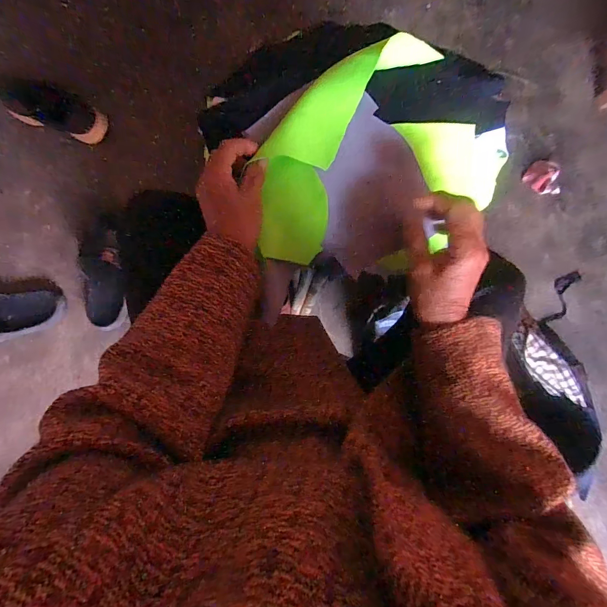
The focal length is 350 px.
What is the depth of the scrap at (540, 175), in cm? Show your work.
Opposite edges: (521, 177), (558, 177)
Physical size ≈ 9.4 cm
Size in pixels = 558 − 521 = 37 px
Distance from the camera = focal length × physical size / size in pixels = 350 × 9.4 / 37 = 88.9 cm
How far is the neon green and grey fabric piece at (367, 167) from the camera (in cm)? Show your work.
Opposite edges: (255, 154), (508, 154)
Physical size ≈ 28.3 cm
Size in pixels = 508 − 255 = 253 px
Distance from the camera = focal length × physical size / size in pixels = 350 × 28.3 / 253 = 39.2 cm
